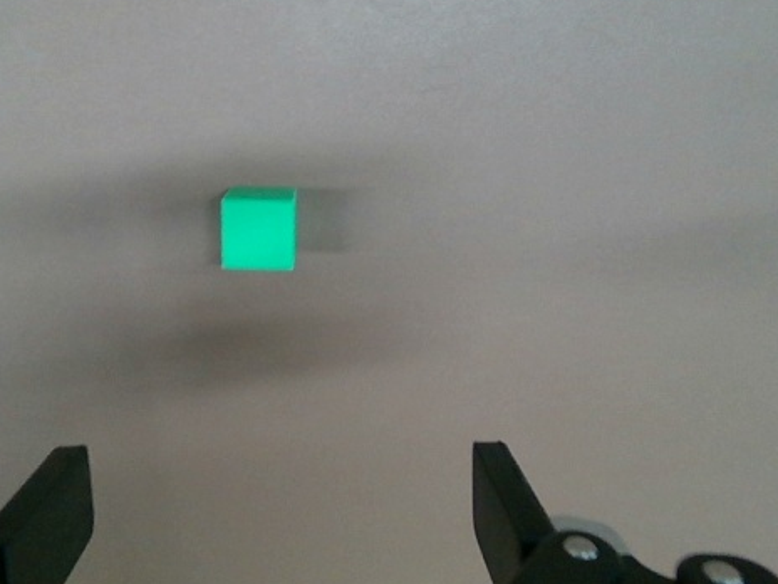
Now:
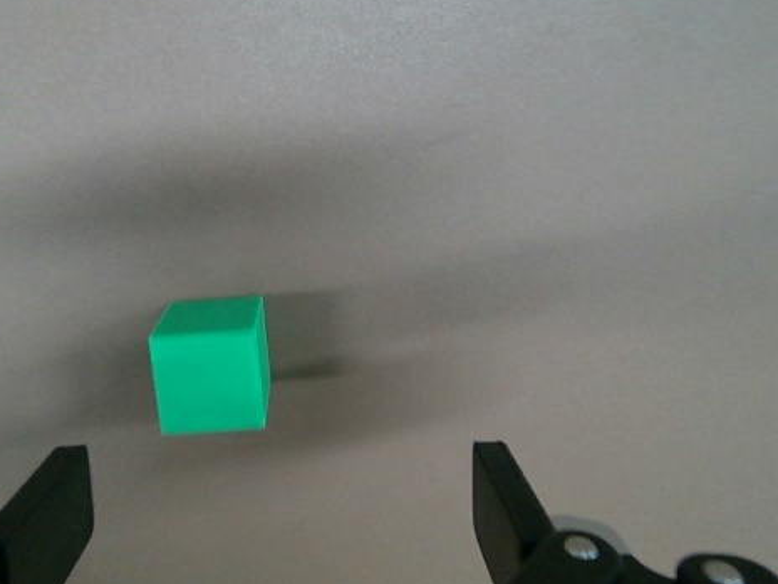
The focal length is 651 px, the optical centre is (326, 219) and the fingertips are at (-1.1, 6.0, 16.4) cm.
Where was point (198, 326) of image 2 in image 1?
[254, 197]
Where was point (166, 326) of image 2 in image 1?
[232, 194]
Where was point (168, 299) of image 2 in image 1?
[230, 184]
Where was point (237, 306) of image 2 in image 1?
[279, 190]
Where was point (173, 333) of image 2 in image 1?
[237, 198]
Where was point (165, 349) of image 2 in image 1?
[231, 208]
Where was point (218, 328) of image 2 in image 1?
[268, 198]
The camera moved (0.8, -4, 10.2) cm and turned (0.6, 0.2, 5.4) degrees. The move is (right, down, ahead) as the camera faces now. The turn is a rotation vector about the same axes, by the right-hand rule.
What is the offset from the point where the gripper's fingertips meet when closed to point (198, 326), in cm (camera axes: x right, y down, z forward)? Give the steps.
Same point in image 1: (254, 197)
Lens distortion: small
With the camera's turn undone = (254, 197) rotated by (-0.6, -0.2, -5.4) degrees = (250, 211)
Shift in y = 211 - 326 = -115 px
Pixels from centre = 211 - 219 = -8 px
Depth = (focal length * move down - pixels from centre * move ahead) / shift = (651 * (-4) - (-8) * 10.2) / (-115) = (-2604 - (-81.6)) / (-115) = -2522.4 / (-115) = 21.9 cm
Right of the camera = (x - centre x) * depth / focal length = (198 - 326) * 21.9 / 651 = -4.3 cm
Down from the camera = (y - centre y) * depth / focal length = (326 - 219) * 21.9 / 651 = 3.6 cm
From the fingertips = (right, down, depth) - fingertips = (-4.3, 3.6, 21.9) - (-1.1, 6.0, 16.4) = (-3.2, -2.4, 5.5) cm
Would closing now pinch that exact spot? no
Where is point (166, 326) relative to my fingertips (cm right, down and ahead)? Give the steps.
Same point in image 1: (232, 194)
Lens distortion: small
With the camera's turn undone = (232, 194) rotated by (-0.6, -0.2, -5.4) degrees = (228, 210)
Shift in y = 210 - 326 = -116 px
Pixels from centre = 210 - 219 = -9 px
Depth = (focal length * move down - pixels from centre * move ahead) / shift = (651 * (-4) - (-9) * 10.2) / (-116) = (-2604 - (-91.8)) / (-116) = -2512.2 / (-116) = 21.7 cm
Right of the camera = (x - centre x) * depth / focal length = (166 - 326) * 21.7 / 651 = -5.3 cm
Down from the camera = (y - centre y) * depth / focal length = (326 - 219) * 21.7 / 651 = 3.6 cm
From the fingertips = (right, down, depth) - fingertips = (-5.3, 3.6, 21.7) - (-1.1, 6.0, 16.4) = (-4.2, -2.4, 5.3) cm
Would closing now pinch that exact spot? no
